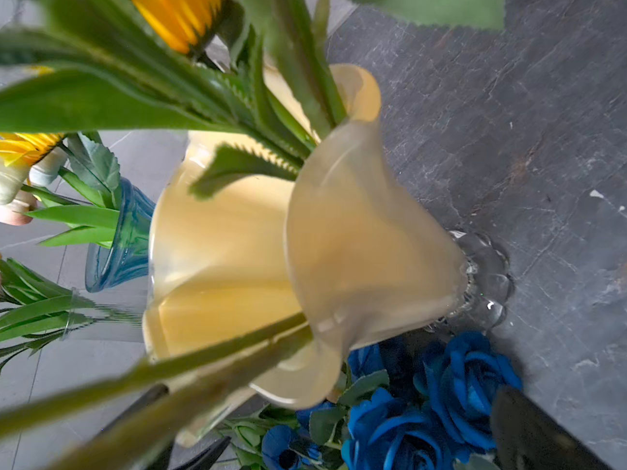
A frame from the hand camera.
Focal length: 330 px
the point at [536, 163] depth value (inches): 10
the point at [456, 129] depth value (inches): 12
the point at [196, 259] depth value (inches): 7
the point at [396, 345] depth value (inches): 10
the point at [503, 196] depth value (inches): 10
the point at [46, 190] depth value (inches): 11
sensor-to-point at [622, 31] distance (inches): 9
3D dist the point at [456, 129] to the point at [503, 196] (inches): 3
